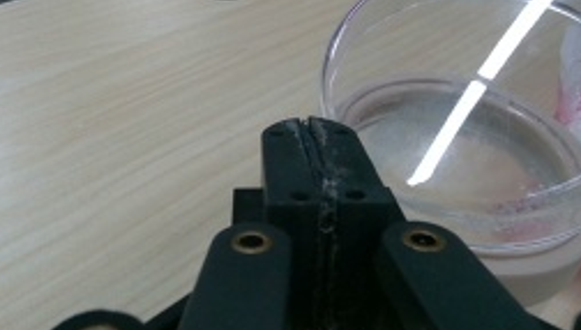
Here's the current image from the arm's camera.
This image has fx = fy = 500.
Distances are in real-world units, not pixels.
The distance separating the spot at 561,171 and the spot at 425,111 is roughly 43 mm.
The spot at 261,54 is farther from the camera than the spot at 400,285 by 270 mm.
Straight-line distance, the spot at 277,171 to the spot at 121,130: 203 mm.
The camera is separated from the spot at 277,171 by 94 mm.
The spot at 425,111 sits 168 mm from the camera.
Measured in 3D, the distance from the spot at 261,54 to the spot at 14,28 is 180 mm.
